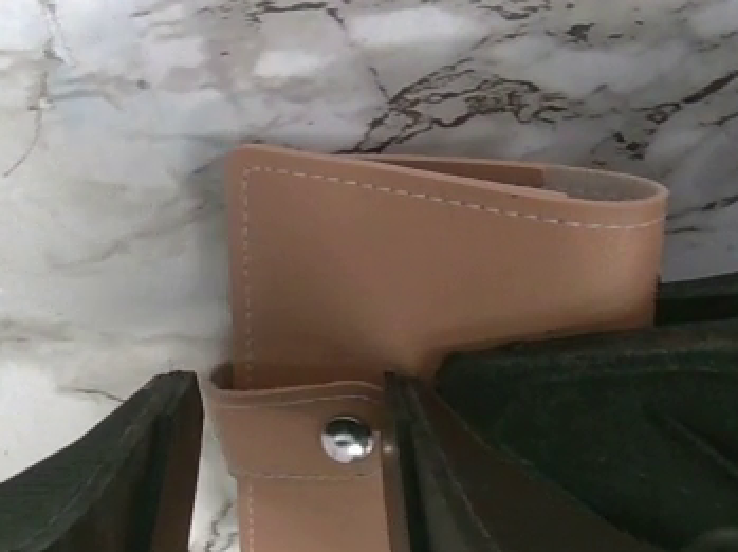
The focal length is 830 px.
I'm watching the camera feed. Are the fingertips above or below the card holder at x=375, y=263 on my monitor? below
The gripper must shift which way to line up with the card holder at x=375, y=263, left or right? right
